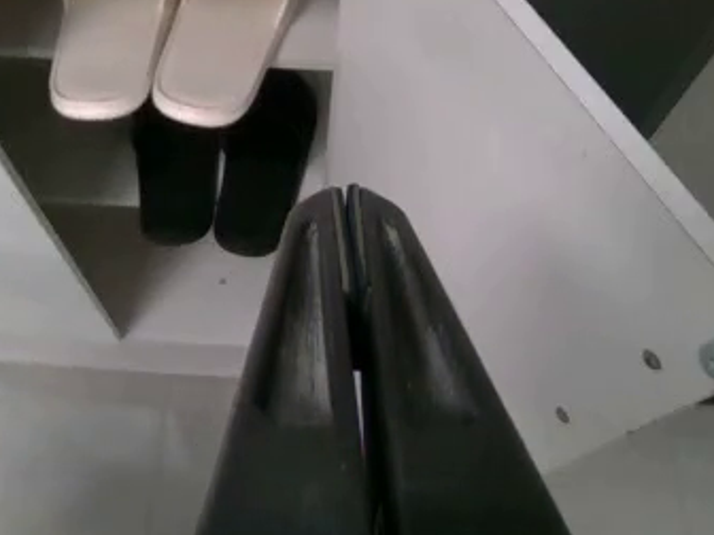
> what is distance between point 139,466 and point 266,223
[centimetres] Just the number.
46.0
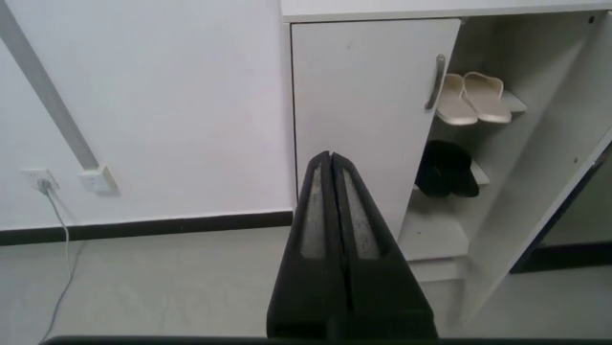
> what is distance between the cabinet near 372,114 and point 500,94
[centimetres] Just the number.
33.8
